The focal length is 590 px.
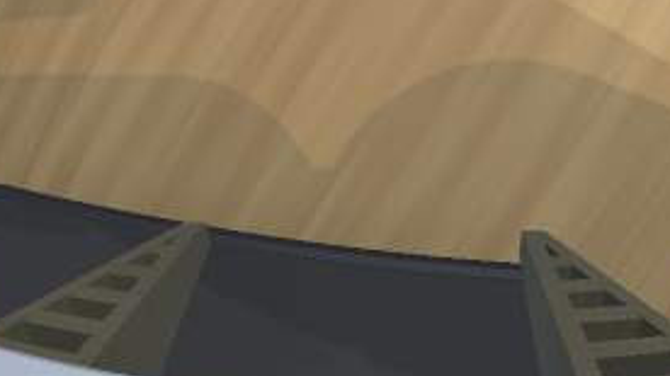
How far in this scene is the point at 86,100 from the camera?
130mm

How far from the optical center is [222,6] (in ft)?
0.396

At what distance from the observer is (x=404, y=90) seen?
0.117m

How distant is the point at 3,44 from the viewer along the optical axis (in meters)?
0.133

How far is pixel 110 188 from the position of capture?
133 millimetres

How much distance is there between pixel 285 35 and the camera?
11.9cm

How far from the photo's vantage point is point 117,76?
0.128 m

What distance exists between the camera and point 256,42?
12.1cm
